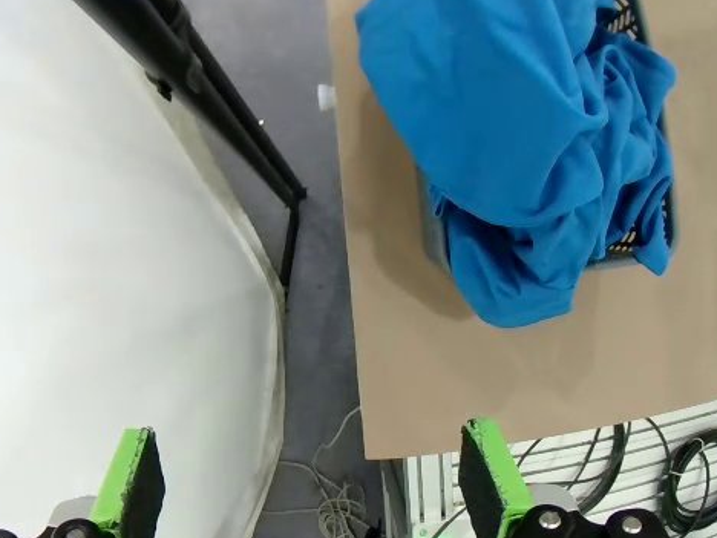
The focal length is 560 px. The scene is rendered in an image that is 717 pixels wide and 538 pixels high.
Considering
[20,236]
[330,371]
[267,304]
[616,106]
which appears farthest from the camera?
[330,371]

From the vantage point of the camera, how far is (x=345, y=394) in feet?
4.761

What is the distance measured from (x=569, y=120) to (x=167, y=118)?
1278mm

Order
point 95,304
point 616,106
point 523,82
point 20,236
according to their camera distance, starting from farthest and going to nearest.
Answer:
1. point 95,304
2. point 20,236
3. point 616,106
4. point 523,82

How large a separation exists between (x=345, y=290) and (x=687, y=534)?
0.992 metres

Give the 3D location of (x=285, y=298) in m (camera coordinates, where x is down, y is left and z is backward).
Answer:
(0.075, 0.187, -1.426)

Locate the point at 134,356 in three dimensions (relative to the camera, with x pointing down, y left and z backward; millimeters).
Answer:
(95, 244, -567)

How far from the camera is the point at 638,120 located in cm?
39.4

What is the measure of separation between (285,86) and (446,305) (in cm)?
103.4

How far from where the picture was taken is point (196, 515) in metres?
0.828

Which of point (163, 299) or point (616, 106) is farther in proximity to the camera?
point (163, 299)

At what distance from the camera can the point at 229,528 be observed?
115.7 centimetres

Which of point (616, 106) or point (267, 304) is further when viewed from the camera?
point (267, 304)

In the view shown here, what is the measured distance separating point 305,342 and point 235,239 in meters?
0.334

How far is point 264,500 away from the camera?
1416 mm

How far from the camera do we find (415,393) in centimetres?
55.6

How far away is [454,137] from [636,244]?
214 millimetres

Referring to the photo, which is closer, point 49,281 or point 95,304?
point 49,281

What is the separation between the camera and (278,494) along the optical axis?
142.6cm

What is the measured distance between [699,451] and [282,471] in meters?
1.056

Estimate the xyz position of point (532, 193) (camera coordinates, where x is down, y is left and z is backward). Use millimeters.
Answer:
(-42, -96, -295)

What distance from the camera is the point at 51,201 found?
523 mm

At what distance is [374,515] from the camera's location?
1.445 m
